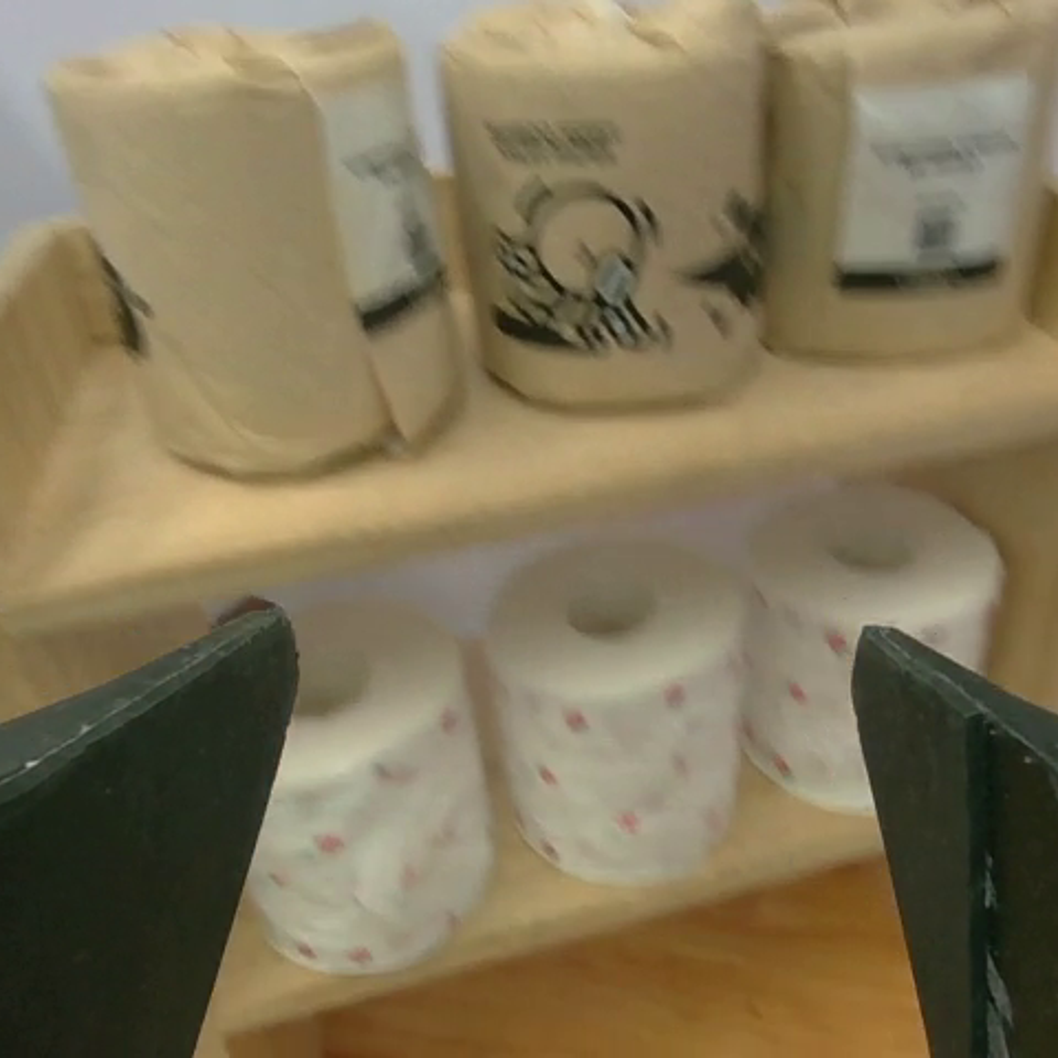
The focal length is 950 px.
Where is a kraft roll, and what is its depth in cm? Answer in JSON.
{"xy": [236, 133], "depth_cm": 24.6}
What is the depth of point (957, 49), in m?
0.28
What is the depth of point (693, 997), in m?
0.59
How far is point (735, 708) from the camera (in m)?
0.40
